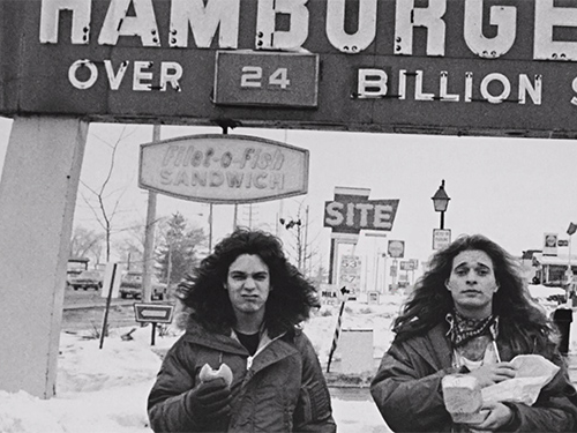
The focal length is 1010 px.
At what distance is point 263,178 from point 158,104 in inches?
50.0

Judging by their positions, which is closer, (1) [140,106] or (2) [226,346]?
(2) [226,346]

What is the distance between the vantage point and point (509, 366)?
803 centimetres

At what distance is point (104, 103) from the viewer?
9828 mm

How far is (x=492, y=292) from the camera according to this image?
8.38 meters

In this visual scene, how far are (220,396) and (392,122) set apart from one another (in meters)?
3.20

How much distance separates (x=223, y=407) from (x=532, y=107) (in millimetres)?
4077

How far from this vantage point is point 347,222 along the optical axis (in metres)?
9.80

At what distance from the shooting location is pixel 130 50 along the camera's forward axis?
9792mm

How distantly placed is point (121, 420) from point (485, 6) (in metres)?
5.22

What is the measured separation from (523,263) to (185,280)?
2962 mm

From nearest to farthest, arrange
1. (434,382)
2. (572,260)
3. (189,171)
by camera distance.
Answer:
1. (434,382)
2. (189,171)
3. (572,260)

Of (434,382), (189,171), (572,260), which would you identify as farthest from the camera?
(572,260)

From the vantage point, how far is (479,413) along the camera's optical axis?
7.92 metres

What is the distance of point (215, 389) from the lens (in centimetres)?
805

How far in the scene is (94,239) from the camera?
18.2 metres

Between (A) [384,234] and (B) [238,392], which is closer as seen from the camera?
(B) [238,392]

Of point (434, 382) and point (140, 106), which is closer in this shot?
point (434, 382)

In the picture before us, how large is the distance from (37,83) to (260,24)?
7.31 feet

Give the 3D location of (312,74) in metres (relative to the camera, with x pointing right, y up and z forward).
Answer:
(0.22, 1.35, 9.61)

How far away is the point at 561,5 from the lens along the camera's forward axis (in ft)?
31.2

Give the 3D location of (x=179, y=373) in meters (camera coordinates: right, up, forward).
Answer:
(-0.90, -1.29, 8.39)

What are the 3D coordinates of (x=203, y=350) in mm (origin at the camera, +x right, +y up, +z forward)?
(-695, -1099, 8362)
